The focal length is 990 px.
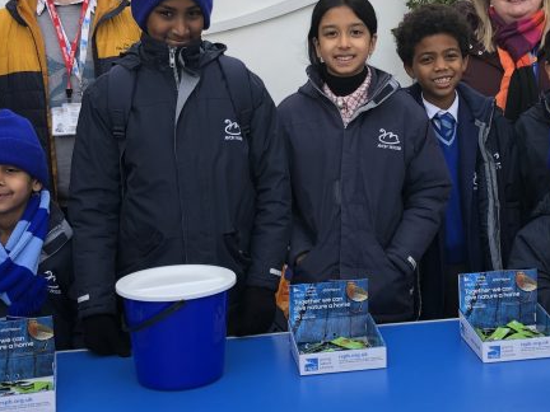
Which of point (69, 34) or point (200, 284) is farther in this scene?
point (69, 34)

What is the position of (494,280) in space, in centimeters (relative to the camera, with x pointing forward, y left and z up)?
(259, -58, -20)

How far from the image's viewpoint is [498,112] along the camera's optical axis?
331 cm

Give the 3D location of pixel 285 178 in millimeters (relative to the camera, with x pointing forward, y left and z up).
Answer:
(2906, -33, 82)

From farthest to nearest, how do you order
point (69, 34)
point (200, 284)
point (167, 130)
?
1. point (69, 34)
2. point (167, 130)
3. point (200, 284)

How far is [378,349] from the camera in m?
2.47

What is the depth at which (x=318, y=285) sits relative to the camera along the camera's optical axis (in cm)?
251

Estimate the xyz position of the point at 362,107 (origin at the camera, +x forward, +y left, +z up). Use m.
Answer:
(2.93, -0.26, 0.30)

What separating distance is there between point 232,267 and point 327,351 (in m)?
0.52

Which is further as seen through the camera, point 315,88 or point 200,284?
point 315,88

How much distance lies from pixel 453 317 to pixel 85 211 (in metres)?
1.26

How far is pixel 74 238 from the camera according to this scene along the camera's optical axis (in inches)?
109

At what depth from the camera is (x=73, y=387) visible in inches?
96.8

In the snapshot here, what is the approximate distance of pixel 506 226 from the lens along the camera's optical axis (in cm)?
330

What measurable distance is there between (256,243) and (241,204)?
0.40 feet

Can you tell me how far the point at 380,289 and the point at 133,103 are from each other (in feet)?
2.96

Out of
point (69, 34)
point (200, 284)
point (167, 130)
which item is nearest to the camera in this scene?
point (200, 284)

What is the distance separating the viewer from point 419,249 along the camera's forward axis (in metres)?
2.95

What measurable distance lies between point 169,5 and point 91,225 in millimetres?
648

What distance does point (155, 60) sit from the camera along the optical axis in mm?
2801

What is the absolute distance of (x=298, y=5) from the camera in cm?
609

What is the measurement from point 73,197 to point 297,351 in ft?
2.57

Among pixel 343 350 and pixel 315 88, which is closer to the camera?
pixel 343 350
